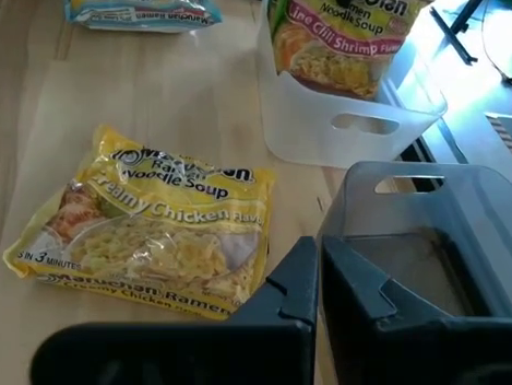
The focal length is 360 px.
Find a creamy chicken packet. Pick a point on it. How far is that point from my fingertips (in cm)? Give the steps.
Where the fingertips would meet: pixel (323, 251), depth ≈ 10.9 cm
Creamy chicken packet: pixel (145, 237), depth ≈ 19.3 cm
Ahead = object depth − fingertip depth = 19.3 − 10.9 = 8.4 cm
Right of the fingertips ≈ -8.9 cm
Down from the fingertips ≈ 0.7 cm
Distance = √(ahead² + right² + down²) = √(8.4² + (-8.9)² + 0.7²) = 12.3 cm
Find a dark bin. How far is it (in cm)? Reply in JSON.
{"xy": [429, 228], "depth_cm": 30.3}
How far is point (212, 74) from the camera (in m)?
0.348
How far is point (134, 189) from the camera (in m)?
0.212
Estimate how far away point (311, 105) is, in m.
0.264
